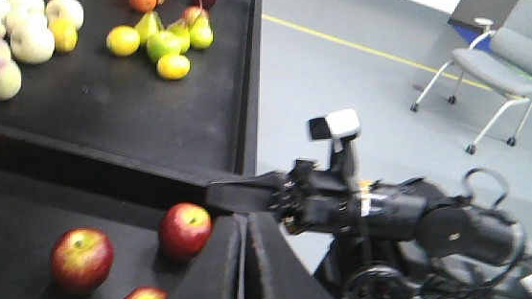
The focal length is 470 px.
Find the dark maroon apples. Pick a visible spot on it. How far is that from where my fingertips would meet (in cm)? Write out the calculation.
Where the fingertips would meet: pixel (245, 247), depth ≈ 12.0 cm
Dark maroon apples: pixel (82, 259), depth ≈ 56.6 cm
Ahead = object depth − fingertip depth = 56.6 − 12.0 = 44.6 cm
Right of the fingertips ≈ -19.2 cm
Down from the fingertips ≈ 12.4 cm
Distance = √(ahead² + right² + down²) = √(44.6² + (-19.2)² + 12.4²) = 50.1 cm
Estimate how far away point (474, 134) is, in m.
3.05
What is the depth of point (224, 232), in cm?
10.5
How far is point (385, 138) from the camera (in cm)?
270.3
